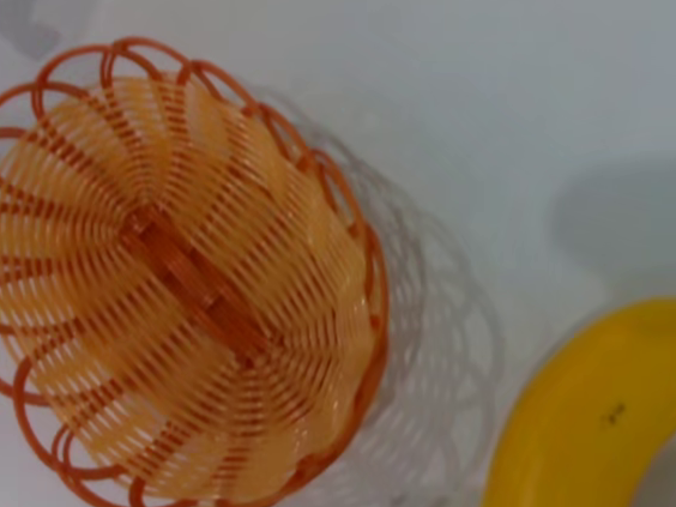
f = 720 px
Estimate depth: point <50, 130>. Answer in mm.

In camera coordinates, point <50, 130> has a depth of 279 mm.

I need to know if point <421, 324> is closer than 200 mm to the camera. Write 1 for yes and 0 for no.

0

What's the range from the camera to point <327, 68>? Answer in mm.

The z-distance from the camera to point <327, 68> is 282 mm.

What's the camera's distance to point <561, 311>? Answer in mm.

From the viewpoint of this photo, point <561, 311> is 227 mm away.

camera to point <275, 391> distance pls
Answer in mm.

From where the picture was taken, point <275, 391> is about 241 mm away.

From where this photo was taken, how far away is point <398, 472>? Answer in mm.

Relative to the camera, point <398, 472> sits at a depth of 226 mm.

